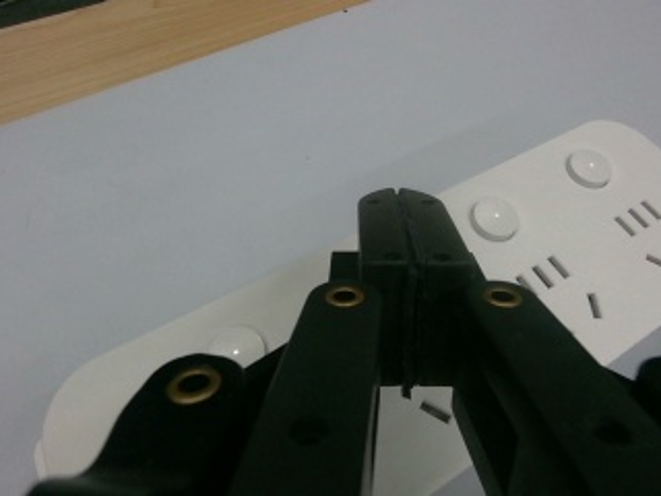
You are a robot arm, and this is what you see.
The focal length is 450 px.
Operator: Camera distance of point x=13, y=197? No need to be exact. Don't use digits.
Robot: one hundred seventy-seven millimetres
Operator: point x=564, y=337 vs point x=116, y=203, which is further away
Robot: point x=116, y=203
Operator: Which is nearest the camera out of point x=250, y=116 and point x=164, y=294?
Robot: point x=164, y=294
Operator: Which is closer to where the photo was taken from, point x=372, y=168 or point x=238, y=54?
Robot: point x=372, y=168
Operator: What's the spatial distance between point x=164, y=294 and point x=564, y=337? No need to be exact. Don't use digits.
Robot: one hundred thirty millimetres
Operator: Judging from the image, how far is point x=372, y=168 from point x=250, y=116? No need to be exact. Don't use digits.
Robot: fifty-nine millimetres
Operator: Find the real distance, not the image one, between point x=116, y=203 and point x=13, y=197. No need to be exact. Don't use digits.
Robot: thirty-eight millimetres
